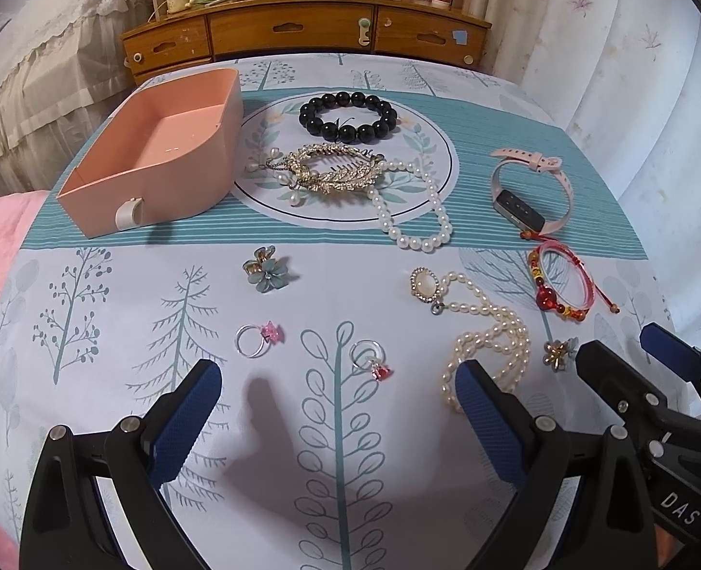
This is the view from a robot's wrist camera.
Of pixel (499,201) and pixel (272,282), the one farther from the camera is pixel (499,201).
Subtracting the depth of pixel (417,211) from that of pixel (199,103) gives 2.2 inches.
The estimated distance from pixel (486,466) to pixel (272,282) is 5.9 inches.
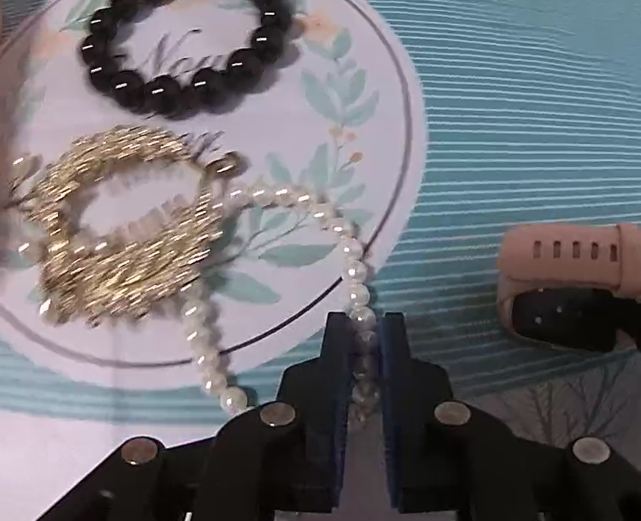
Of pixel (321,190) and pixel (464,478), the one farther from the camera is pixel (321,190).
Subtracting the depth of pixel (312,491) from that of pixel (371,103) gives 3.7 inches.
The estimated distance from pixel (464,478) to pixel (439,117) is 5.4 inches.
